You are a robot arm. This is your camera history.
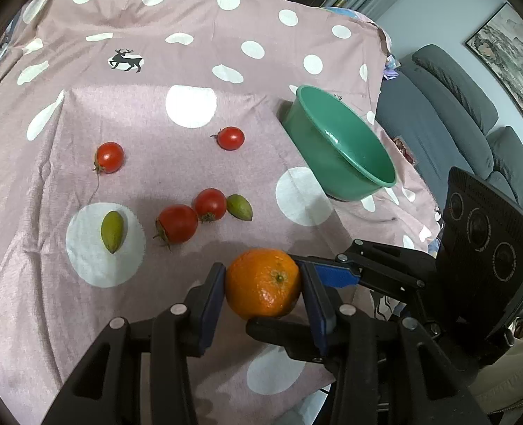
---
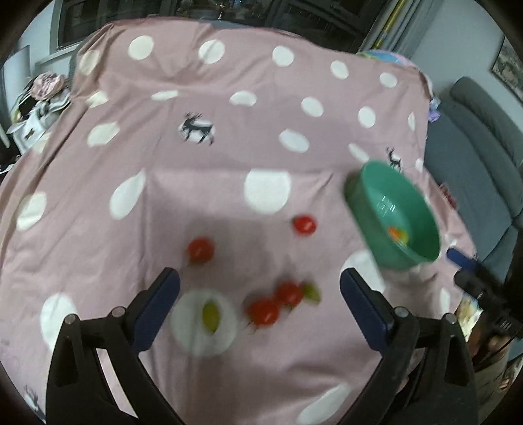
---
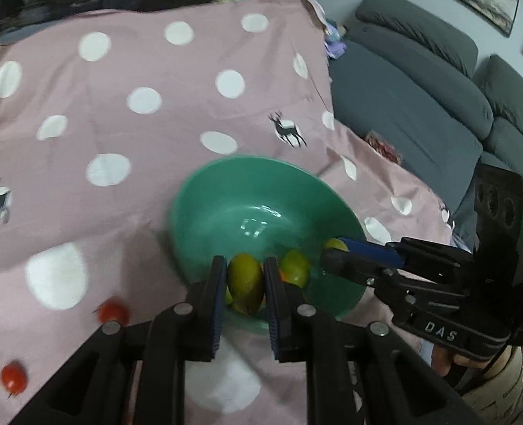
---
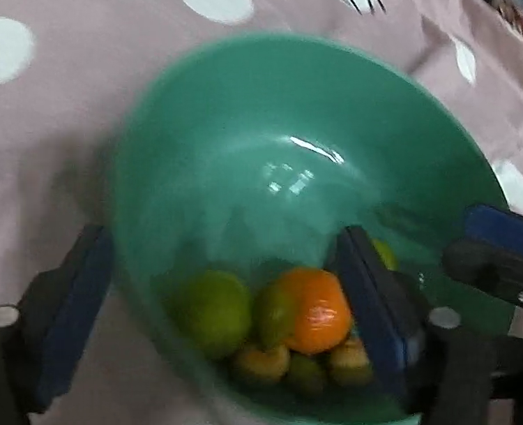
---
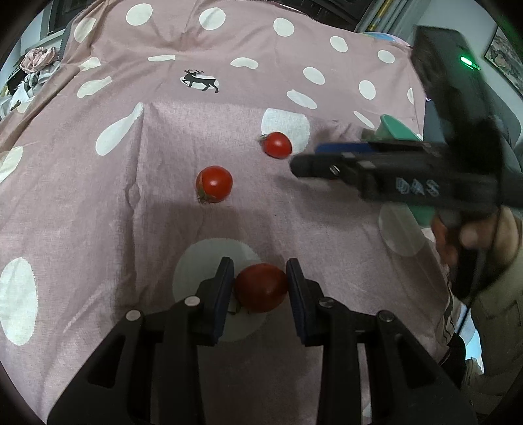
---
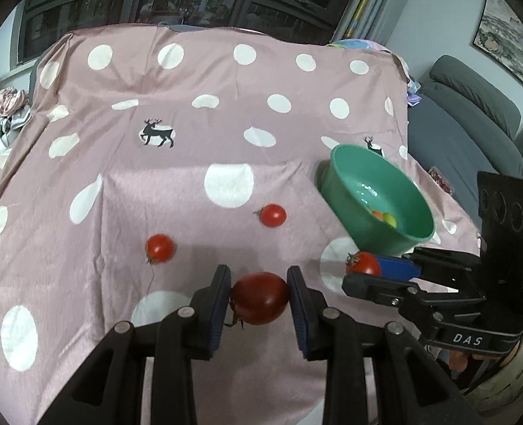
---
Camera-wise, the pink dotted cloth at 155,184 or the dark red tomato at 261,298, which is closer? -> dark red tomato
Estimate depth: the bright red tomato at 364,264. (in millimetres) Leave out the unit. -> 137
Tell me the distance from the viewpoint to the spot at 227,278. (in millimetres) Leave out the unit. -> 112
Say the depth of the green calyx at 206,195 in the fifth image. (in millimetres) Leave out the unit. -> 141
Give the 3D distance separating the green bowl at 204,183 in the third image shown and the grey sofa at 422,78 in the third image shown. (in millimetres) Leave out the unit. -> 870
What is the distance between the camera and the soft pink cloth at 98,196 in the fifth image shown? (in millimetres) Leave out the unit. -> 103
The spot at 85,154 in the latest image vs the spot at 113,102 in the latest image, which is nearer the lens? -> spot at 85,154 in the latest image
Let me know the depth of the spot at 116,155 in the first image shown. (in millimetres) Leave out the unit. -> 151
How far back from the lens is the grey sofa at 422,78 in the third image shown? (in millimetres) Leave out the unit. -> 618
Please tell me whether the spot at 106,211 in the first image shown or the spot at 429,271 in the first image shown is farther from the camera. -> spot at 106,211 in the first image shown
